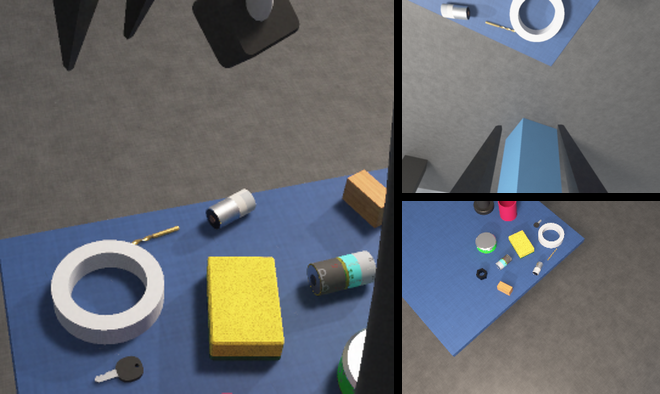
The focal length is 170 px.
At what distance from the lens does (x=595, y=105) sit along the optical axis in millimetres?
1571

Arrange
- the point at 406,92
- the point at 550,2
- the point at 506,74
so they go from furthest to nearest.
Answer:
the point at 406,92, the point at 506,74, the point at 550,2

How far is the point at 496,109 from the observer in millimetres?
1666

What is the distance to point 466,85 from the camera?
1453 mm

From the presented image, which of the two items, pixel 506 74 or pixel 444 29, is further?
pixel 506 74

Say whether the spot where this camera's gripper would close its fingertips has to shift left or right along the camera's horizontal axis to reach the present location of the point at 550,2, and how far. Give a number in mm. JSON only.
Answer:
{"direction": "right", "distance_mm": 40}

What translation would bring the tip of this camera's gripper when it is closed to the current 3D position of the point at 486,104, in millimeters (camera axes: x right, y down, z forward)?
(-414, 51, 1465)

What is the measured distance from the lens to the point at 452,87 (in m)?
1.472

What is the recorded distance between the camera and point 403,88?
1.502 meters

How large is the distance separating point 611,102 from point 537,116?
27.15 inches

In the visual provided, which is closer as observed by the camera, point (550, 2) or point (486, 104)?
point (550, 2)

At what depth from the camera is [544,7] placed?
0.354 metres

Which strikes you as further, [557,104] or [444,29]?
[557,104]

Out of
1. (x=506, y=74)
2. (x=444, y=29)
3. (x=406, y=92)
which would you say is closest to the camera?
(x=444, y=29)

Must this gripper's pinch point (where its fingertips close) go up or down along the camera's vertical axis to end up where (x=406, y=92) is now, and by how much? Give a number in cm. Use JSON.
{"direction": "up", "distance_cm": 6.1}

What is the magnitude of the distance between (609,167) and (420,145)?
8.649ft

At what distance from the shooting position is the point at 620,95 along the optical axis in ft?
4.805

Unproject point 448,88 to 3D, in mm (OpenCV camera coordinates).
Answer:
(-709, -75, 1477)

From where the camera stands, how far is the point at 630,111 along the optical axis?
160.8 cm

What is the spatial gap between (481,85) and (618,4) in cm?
110.3

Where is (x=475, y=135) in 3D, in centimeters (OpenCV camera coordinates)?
(-65.2, 46.3, 202.0)

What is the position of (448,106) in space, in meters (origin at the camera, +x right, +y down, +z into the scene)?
(-0.801, 0.099, 1.659)

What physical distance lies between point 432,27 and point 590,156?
7.335 ft

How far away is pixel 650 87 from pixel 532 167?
45.84 inches

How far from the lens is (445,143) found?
2.187m

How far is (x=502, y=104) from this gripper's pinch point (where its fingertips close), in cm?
148.1

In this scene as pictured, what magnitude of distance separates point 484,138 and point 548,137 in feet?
2.653
